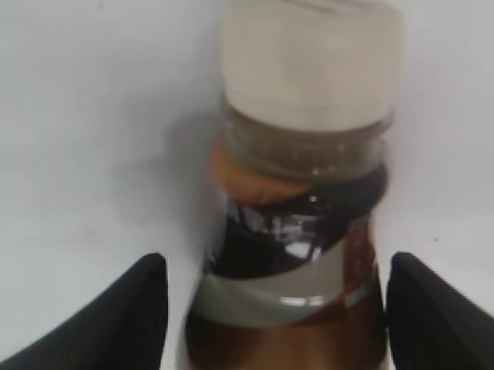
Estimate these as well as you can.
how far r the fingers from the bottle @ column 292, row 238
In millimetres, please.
About 42 mm.

